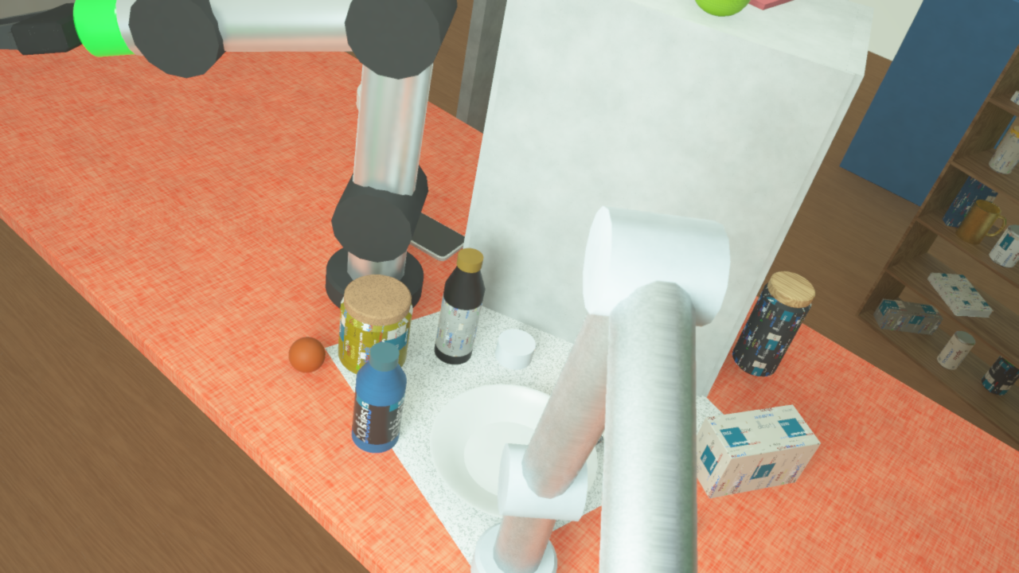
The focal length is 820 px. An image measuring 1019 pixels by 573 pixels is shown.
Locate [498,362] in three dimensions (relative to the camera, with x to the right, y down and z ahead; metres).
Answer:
(-0.014, 0.097, 1.049)

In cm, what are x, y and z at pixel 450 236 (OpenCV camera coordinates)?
(-8.7, -7.4, 122.1)

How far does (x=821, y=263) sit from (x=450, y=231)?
2.225 meters

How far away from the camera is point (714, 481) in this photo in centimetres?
92.8

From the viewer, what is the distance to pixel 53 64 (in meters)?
1.407

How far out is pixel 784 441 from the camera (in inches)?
36.53

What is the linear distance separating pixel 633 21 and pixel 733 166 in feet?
0.613

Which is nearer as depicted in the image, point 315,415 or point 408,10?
point 408,10

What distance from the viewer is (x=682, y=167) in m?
0.899

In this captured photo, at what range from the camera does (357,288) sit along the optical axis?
95.6 centimetres

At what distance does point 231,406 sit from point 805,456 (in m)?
0.657

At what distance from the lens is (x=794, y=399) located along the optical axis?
109.5cm

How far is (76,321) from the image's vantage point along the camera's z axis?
220.4 centimetres

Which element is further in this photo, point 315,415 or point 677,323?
point 315,415

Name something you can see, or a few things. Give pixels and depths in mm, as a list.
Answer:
- jar (773, 323): 1053 mm

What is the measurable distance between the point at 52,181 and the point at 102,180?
0.065 metres

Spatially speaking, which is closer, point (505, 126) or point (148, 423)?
point (505, 126)

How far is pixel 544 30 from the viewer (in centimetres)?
87.3
